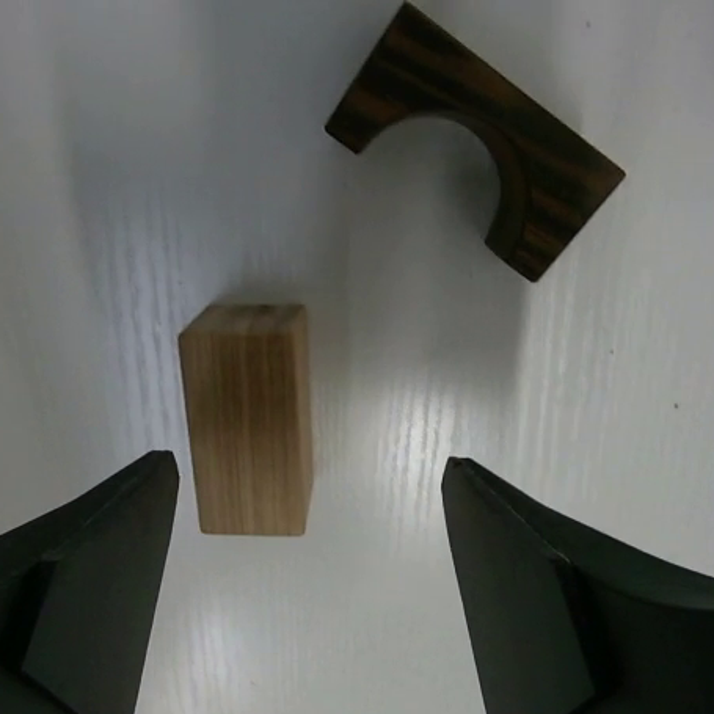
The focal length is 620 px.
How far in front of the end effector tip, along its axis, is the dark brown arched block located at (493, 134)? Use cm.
4.6 cm.

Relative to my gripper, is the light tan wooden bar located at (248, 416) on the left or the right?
Left.

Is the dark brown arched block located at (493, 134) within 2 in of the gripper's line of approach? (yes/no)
No.

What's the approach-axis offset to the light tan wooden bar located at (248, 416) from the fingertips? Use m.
0.015 m.

